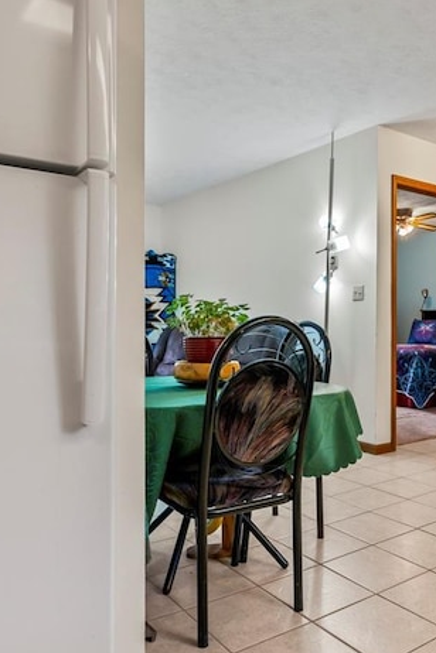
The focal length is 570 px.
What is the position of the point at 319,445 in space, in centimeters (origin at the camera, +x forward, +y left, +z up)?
(227, -42, -48)

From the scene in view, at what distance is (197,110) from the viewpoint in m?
4.13

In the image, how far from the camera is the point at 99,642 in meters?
1.10

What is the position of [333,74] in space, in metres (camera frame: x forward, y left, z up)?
(3.37, -0.72, 1.55)

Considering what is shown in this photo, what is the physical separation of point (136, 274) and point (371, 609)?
57.3 inches

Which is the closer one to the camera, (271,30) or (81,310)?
(81,310)

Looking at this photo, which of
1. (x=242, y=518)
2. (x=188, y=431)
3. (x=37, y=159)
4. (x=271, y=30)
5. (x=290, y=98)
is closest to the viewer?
(x=37, y=159)

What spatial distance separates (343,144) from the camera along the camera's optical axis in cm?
456

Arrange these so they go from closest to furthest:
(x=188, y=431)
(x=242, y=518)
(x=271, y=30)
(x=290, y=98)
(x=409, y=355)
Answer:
(x=188, y=431) < (x=242, y=518) < (x=271, y=30) < (x=290, y=98) < (x=409, y=355)

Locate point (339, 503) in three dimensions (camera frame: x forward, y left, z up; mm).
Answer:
(3205, -698, -999)

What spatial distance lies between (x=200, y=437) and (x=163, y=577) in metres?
0.79

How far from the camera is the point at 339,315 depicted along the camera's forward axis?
4.60 meters

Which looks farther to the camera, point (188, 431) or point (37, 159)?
point (188, 431)

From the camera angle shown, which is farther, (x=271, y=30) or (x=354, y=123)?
(x=354, y=123)

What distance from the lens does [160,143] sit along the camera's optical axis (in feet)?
16.2

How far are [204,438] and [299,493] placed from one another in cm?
47

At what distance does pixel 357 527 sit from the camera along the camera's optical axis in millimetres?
2810

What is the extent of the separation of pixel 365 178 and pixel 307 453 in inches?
108

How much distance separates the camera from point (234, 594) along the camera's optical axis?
2.20 metres

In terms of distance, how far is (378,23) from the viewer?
2.77 m

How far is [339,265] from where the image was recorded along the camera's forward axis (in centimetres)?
457

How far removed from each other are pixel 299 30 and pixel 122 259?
2.13 meters

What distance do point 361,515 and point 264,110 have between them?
9.19 ft
